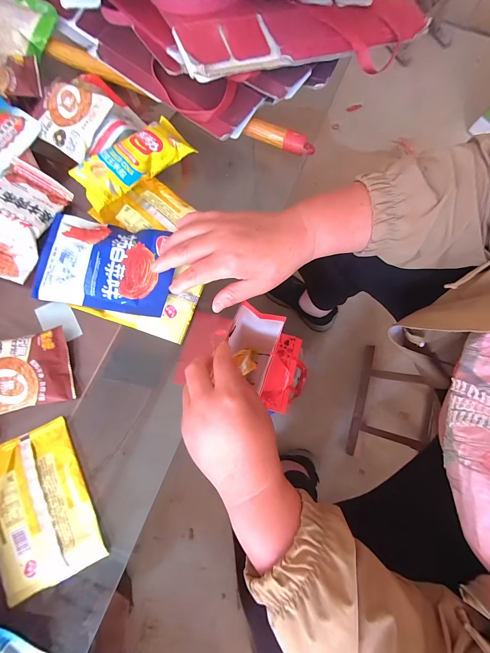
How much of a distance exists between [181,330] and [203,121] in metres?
0.292

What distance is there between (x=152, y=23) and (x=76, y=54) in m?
0.154

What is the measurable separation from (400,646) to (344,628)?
0.045m

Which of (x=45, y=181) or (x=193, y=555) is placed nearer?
(x=45, y=181)

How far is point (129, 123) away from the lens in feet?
1.200

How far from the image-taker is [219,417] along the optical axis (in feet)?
0.777

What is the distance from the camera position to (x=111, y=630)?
545 millimetres

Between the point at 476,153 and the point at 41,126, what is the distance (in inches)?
20.33

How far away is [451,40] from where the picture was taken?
1.076 meters

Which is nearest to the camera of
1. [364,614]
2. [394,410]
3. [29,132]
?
[364,614]

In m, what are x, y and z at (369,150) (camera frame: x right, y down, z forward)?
(0.475, -0.669, 0.995)

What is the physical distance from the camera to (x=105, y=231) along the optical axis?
13.43 inches

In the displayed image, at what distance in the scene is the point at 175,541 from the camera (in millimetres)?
697

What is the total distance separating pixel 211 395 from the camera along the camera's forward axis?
247mm

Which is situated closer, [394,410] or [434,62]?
[394,410]

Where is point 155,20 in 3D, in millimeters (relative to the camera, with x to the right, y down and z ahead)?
(-116, -396, 338)

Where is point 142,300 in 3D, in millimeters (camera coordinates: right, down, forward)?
(-126, -32, 323)

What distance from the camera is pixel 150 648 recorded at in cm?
63.5

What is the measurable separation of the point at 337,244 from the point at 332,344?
1.964 ft

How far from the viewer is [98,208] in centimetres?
33.5

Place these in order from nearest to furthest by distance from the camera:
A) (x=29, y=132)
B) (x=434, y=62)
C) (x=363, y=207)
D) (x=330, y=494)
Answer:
(x=363, y=207) → (x=29, y=132) → (x=330, y=494) → (x=434, y=62)

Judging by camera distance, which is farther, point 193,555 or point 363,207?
point 193,555

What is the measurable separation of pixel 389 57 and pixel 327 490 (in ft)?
2.922
